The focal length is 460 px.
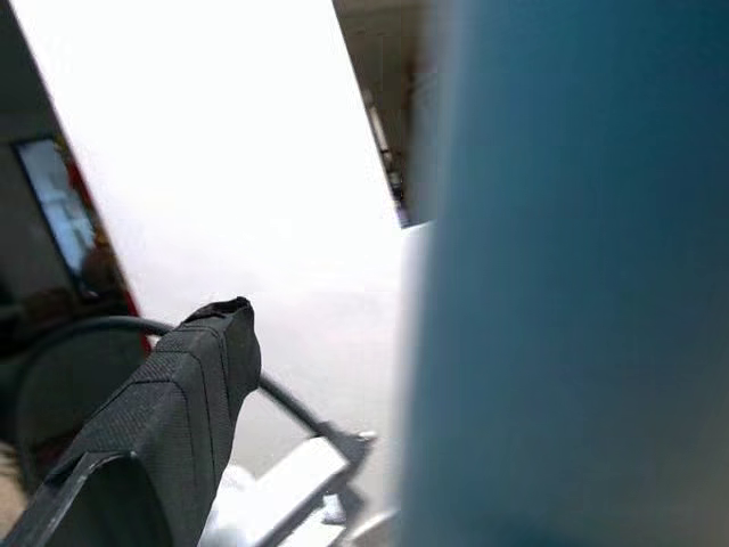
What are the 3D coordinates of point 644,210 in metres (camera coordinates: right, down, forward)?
(0.029, -0.006, 0.048)

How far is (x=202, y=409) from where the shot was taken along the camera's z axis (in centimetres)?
7.6

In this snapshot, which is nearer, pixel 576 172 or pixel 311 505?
pixel 576 172

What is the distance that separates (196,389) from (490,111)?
0.075 m

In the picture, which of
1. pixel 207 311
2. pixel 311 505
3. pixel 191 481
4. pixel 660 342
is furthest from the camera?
pixel 311 505

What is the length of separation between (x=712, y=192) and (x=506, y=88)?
0.028 m

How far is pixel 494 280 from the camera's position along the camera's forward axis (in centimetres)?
8.0

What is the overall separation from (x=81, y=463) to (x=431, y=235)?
5.9 centimetres

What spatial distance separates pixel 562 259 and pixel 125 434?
0.061 metres

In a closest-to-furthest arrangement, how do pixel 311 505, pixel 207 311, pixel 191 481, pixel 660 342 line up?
pixel 660 342, pixel 191 481, pixel 207 311, pixel 311 505

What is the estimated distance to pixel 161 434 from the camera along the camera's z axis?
0.211 ft

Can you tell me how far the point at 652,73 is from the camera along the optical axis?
0.158 ft

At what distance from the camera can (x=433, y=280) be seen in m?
0.069

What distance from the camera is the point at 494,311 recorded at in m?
0.060

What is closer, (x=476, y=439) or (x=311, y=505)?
(x=476, y=439)

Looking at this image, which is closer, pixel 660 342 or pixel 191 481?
pixel 660 342

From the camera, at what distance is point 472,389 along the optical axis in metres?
0.061

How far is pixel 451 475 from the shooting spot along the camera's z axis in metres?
0.062

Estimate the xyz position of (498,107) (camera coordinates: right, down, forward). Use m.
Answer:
(0.019, -0.023, 0.065)

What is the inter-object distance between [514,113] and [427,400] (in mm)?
41

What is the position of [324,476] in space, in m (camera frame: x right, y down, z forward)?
(-0.017, 0.080, 0.175)

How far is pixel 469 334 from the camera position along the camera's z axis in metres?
0.062

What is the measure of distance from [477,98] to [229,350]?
0.240 ft
